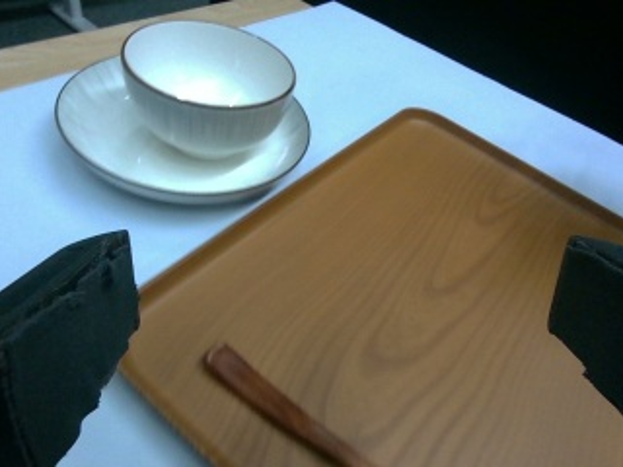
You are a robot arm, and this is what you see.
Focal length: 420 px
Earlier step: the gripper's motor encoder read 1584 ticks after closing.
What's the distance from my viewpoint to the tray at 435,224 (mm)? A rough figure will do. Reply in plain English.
332 millimeters or so.
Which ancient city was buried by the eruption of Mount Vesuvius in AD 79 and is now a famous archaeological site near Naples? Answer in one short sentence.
The city was Pompeii.
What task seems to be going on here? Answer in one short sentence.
A robot or hand-held gripper seems to be handling tableware on a table.
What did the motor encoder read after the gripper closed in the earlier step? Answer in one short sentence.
The motor encoder read 1584 ticks.
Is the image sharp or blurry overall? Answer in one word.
Blurry
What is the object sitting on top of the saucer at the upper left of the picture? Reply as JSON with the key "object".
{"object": "bowl"}
